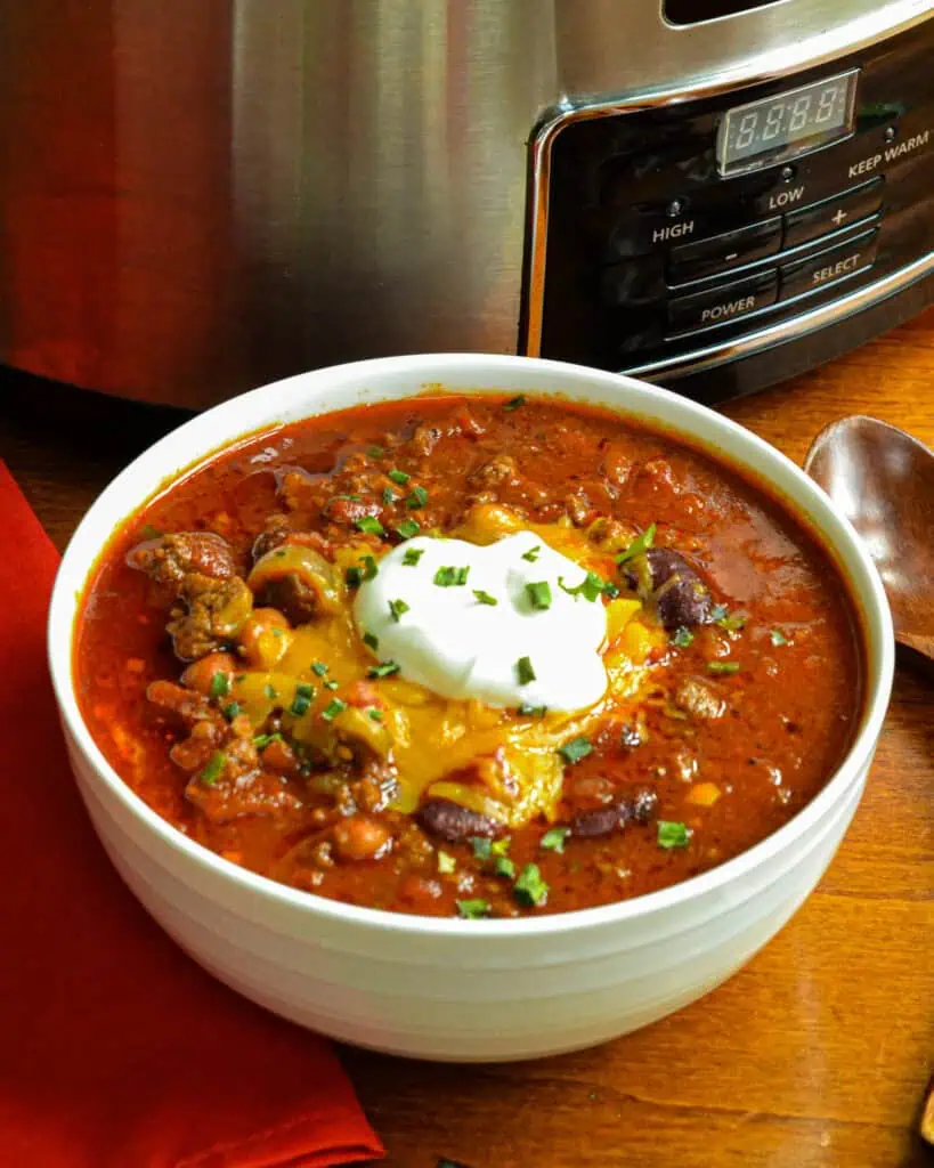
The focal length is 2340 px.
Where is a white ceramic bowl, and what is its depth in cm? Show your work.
Location: (463, 957)
Edge pixels: (55, 688), (807, 892)
Apparent size = √((807 - 55)² + (892 - 688)²) = 779 px
True size ≈ 13.4 cm
Depth = focal length × true size / apparent size = 2340 × 13.4 / 779 = 40.3 cm
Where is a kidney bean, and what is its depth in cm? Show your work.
Location: (616, 814)
Edge pixels: (571, 832), (657, 799)
Apparent size = √((657 - 571)² + (832 - 799)²) = 92 px
True size ≈ 1.7 cm
Depth = focal length × true size / apparent size = 2340 × 1.7 / 92 = 43.2 cm
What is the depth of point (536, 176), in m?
0.501
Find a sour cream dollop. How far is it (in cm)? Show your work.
Location: (487, 630)
Edge pixels: (360, 587), (599, 653)
Apparent size = √((599 - 360)² + (653 - 587)²) = 248 px
True size ≈ 4.7 cm
Depth = focal length × true size / apparent size = 2340 × 4.7 / 248 = 44.3 cm
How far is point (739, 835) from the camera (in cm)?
42.6
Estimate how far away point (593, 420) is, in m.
0.516
